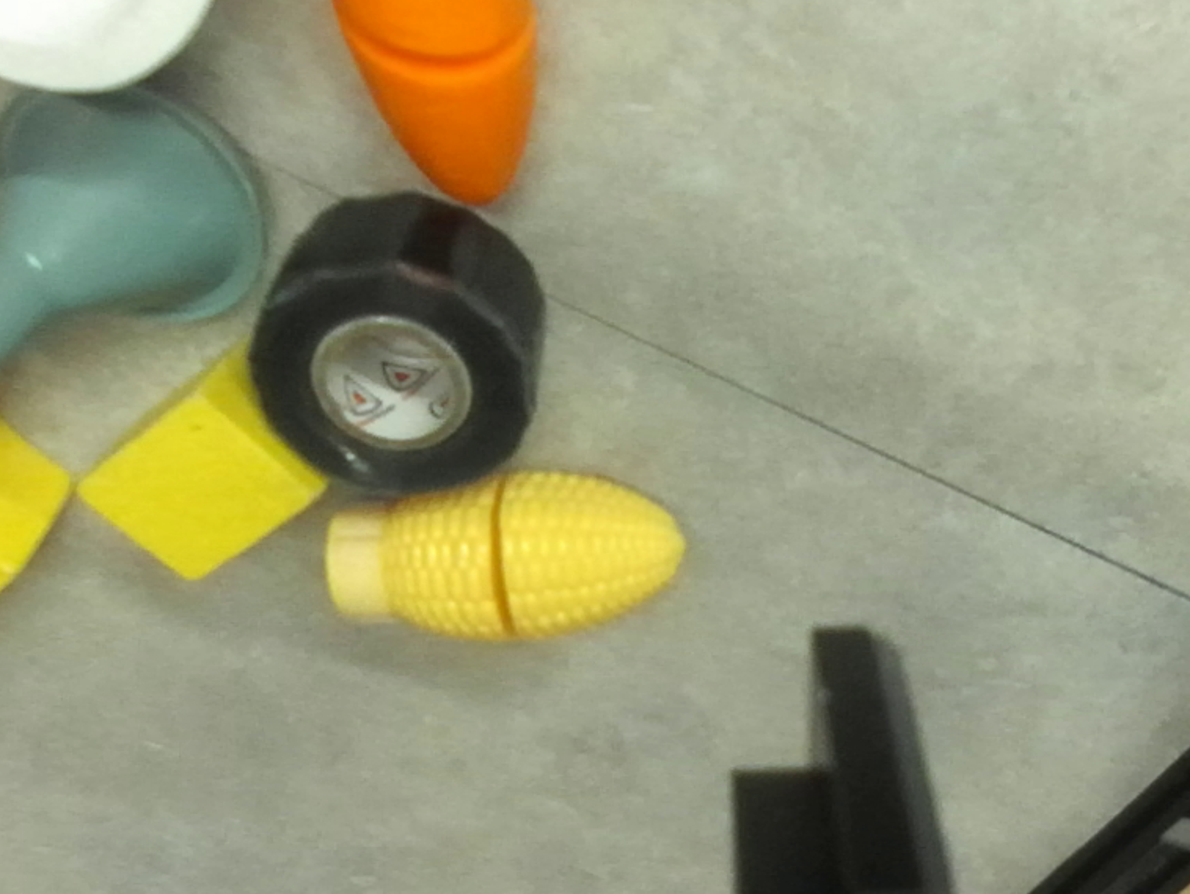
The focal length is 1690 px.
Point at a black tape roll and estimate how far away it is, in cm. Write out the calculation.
Location: (404, 313)
Endpoints: (264, 304), (534, 382)
Span in pixels = sqrt((534 - 264)^2 + (382 - 304)^2) = 281 px
Physical span: about 5.3 cm
Depth = focal length * physical span / span in pixels = 1690 * 5.3 / 281 = 31.9 cm
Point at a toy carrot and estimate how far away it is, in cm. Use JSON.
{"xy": [456, 82], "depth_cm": 29.1}
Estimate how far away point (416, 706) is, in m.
0.440
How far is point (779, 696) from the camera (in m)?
0.434
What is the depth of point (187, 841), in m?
0.479
